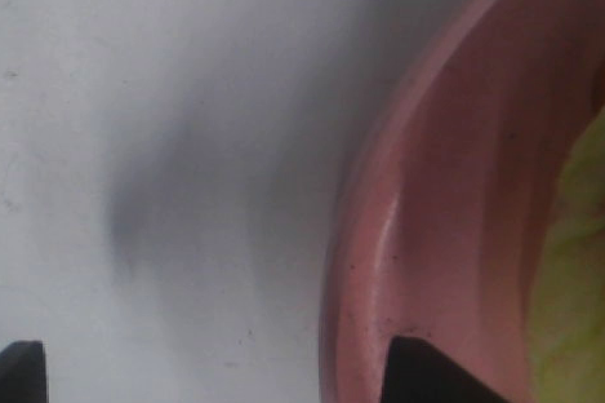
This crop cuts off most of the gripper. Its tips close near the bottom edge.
Left or right of the claw is the sandwich at pixel (582, 269)?
A. left
B. right
=> B
What direction, left or right, puts the gripper in line with the pink plate at pixel (369, 258)?
A. left
B. right
=> B
Vertically, in the tool's frame, how far is it from the tool tip's line to the sandwich at pixel (582, 269)?
=> 1.4 centimeters up
With 2 centimeters more along my pointing direction, would I still be short of the pink plate at pixel (369, 258)?
A. Yes
B. No
=> A
